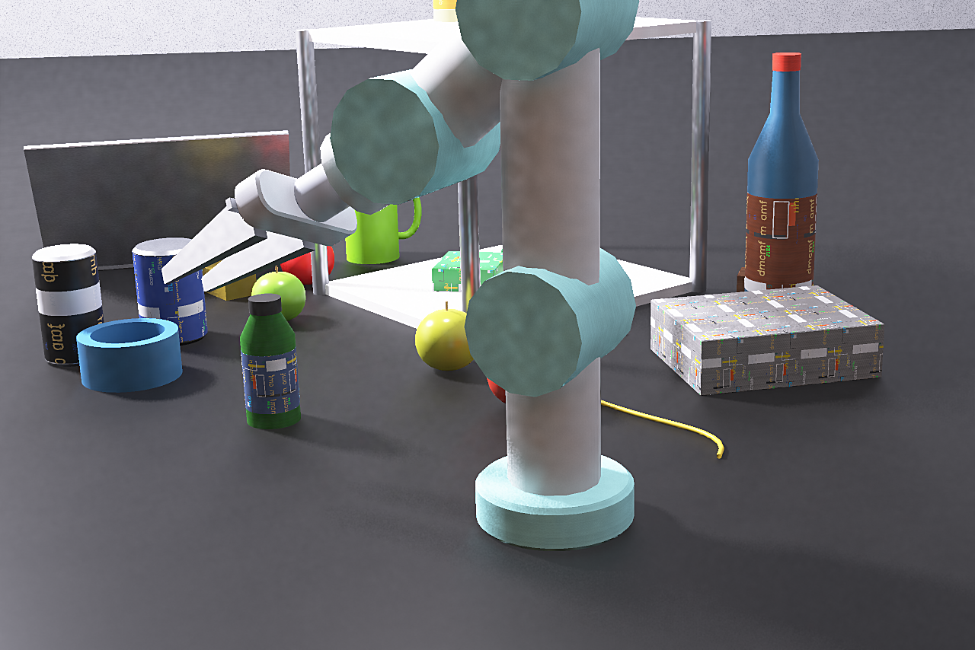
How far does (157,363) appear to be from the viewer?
1381 mm

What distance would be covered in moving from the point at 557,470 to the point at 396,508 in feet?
0.498

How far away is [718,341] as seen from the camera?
1303 millimetres

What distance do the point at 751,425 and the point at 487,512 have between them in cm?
32.6

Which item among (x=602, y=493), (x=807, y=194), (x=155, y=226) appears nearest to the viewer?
(x=602, y=493)

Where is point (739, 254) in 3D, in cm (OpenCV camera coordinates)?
(34.3, -9.6, 184.7)

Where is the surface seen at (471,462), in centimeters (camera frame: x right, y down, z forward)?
(-1.4, 11.9, 117.3)

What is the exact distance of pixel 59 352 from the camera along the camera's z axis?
1.451m

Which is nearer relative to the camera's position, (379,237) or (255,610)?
(255,610)

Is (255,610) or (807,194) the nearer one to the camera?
(255,610)

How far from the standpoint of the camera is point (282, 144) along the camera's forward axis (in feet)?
5.824

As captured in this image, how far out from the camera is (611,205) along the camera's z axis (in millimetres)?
2175

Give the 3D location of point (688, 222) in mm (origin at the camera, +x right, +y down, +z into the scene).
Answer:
(303, -155, 2044)

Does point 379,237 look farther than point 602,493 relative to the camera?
Yes

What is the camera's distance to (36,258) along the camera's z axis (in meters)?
1.431

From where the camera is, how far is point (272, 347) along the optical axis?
124.1cm

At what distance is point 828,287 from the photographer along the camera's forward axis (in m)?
1.676

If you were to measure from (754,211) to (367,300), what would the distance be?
47.1cm

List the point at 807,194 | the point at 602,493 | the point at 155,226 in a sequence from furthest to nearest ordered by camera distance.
1. the point at 155,226
2. the point at 807,194
3. the point at 602,493

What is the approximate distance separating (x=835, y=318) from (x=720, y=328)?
0.397 feet

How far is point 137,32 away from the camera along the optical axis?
194.14 inches

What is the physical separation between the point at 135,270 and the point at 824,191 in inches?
47.58

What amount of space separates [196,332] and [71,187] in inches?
14.34
